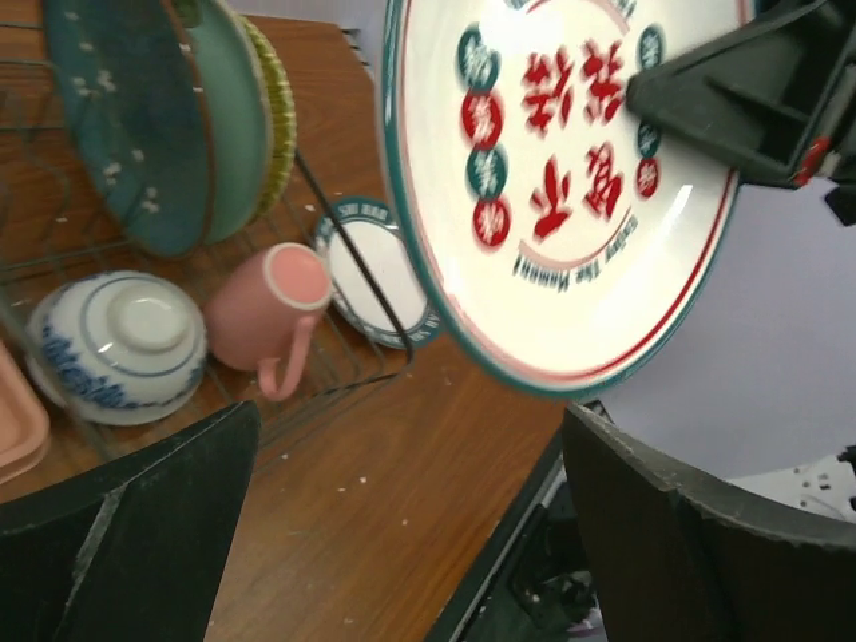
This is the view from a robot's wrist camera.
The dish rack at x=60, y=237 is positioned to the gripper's left.
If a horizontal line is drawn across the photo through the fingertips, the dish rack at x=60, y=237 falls above it.
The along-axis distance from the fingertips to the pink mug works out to 18.3 cm.
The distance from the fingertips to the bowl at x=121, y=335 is 27.3 cm.
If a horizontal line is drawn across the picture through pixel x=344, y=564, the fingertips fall above it.
